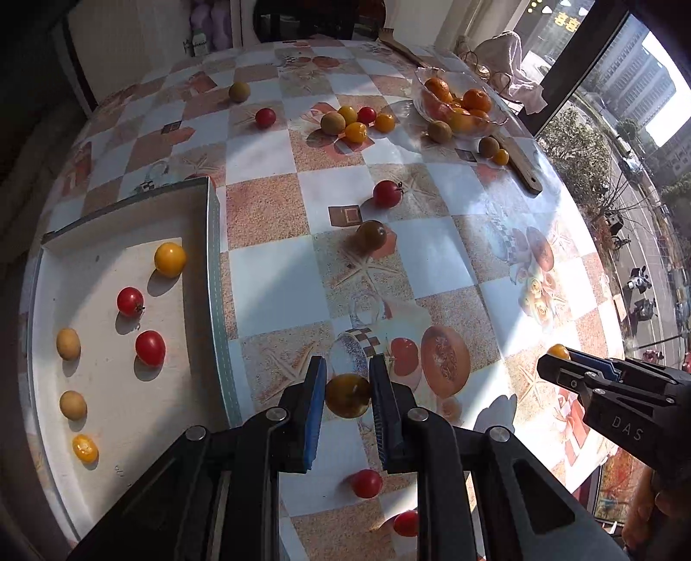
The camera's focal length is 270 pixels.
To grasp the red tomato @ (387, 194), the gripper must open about 2.4 cm.
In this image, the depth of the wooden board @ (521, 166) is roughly 26.2 cm.
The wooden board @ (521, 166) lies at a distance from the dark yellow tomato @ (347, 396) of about 34.2 cm.
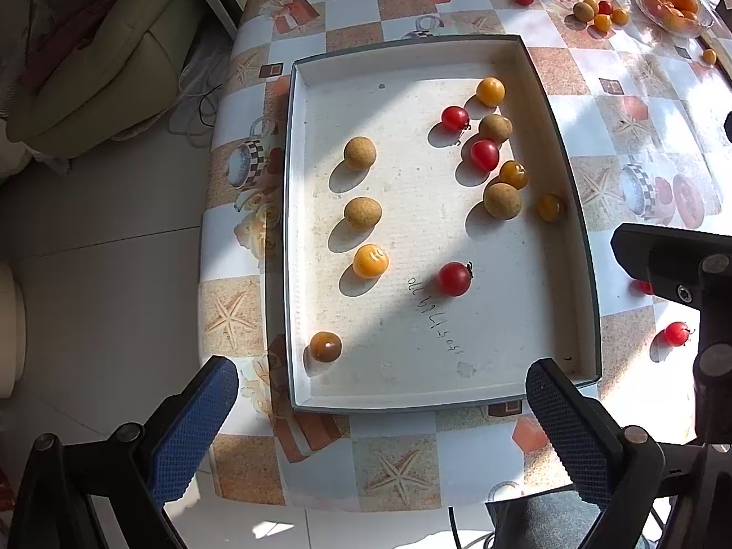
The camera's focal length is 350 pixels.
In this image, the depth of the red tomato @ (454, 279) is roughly 22.7 cm.
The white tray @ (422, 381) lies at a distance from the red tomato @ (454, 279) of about 7.6 cm.
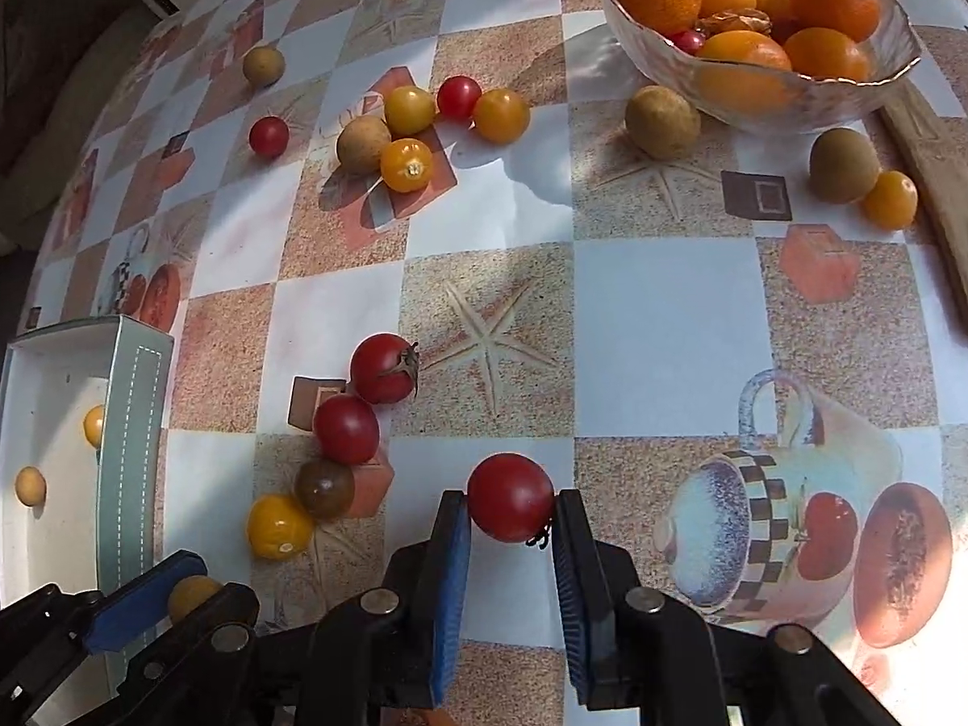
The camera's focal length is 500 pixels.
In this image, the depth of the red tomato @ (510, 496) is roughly 12.0 cm.
